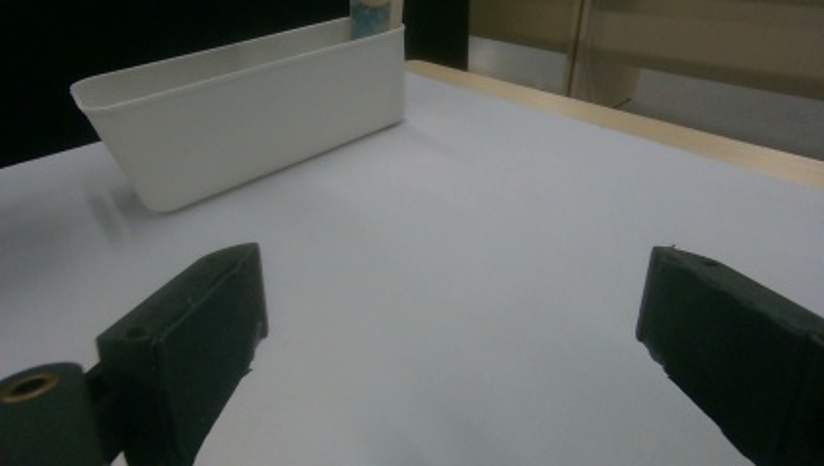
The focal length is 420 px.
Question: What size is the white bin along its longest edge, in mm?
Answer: Taking its longest dimension, the white bin measures about 259 mm.

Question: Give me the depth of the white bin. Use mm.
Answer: In camera coordinates, the white bin has a depth of 330 mm.

